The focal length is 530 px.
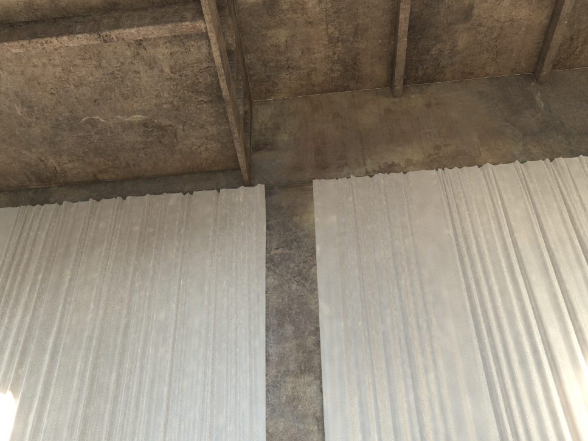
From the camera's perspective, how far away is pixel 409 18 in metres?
11.7

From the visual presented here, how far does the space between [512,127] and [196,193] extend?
6.81 m

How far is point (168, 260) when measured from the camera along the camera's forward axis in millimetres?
10093

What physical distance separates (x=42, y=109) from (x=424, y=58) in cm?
801

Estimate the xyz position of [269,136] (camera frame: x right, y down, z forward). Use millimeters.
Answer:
(-557, -1841, 12295)

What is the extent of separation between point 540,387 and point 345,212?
460 cm

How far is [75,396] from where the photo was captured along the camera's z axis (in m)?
8.43

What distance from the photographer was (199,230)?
10.5 meters

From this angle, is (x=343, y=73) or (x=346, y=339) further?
(x=343, y=73)

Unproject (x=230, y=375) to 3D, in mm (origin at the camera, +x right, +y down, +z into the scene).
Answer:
(-1035, 2511, 8473)

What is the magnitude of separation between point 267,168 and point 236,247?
7.48ft

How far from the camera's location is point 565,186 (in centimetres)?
1033

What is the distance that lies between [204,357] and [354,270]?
305cm

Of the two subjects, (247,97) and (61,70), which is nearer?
(61,70)

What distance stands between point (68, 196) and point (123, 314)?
3642 millimetres

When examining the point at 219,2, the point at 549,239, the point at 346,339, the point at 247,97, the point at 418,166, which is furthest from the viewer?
the point at 247,97

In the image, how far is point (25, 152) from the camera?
11.2 metres

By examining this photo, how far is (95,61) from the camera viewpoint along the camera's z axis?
31.8 feet

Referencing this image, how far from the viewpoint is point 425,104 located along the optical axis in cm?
1246

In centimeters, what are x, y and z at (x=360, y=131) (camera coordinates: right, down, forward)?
(145, -191, 1211)

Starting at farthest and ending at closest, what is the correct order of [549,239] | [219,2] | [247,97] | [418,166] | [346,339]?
[247,97] > [418,166] > [219,2] > [549,239] > [346,339]

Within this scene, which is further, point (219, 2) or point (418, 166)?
point (418, 166)

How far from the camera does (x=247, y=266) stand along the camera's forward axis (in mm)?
9817
